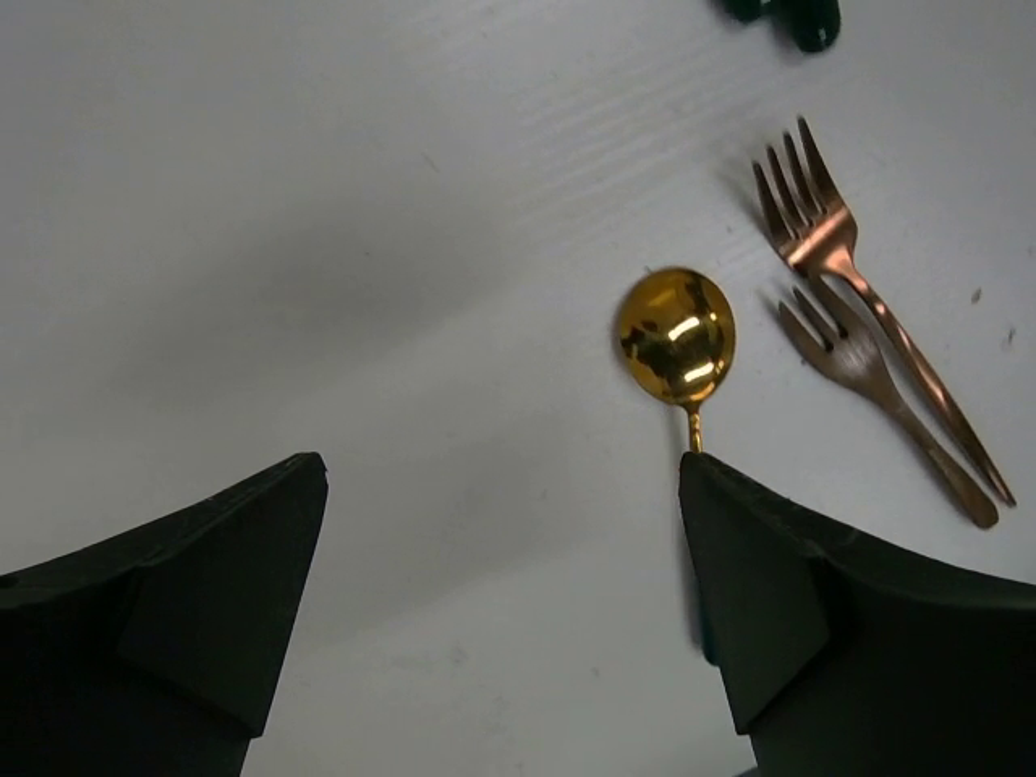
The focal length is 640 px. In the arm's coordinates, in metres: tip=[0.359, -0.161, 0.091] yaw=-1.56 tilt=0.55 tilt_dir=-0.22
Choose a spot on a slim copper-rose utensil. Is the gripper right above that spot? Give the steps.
Slim copper-rose utensil: pixel (811, 230)
Where the gripper would land: (476, 369)
Gap right in the picture ≈ 0.114 m
Gap up in the picture ≈ 0.045 m
Picture right, in the arm's axes = (cos(yaw), sin(yaw)) = (cos(-1.56), sin(-1.56)) = (0.011, -1.000)
Picture up, in the arm's axes = (-sin(yaw), cos(yaw)) = (1.000, 0.011)
Move = gap right × picture right + gap up × picture up = 0.114 × (0.011, -1.000) + 0.045 × (1.000, 0.011) = (0.046, -0.114) m
Goal = tip + move = (0.359, -0.161) + (0.046, -0.114) = (0.405, -0.275) m
Length of the move = √(0.046² + (-0.114)²) = 0.123 m
Lined up (within 0.02 m)? 0.123 ≥ 0.02, so no
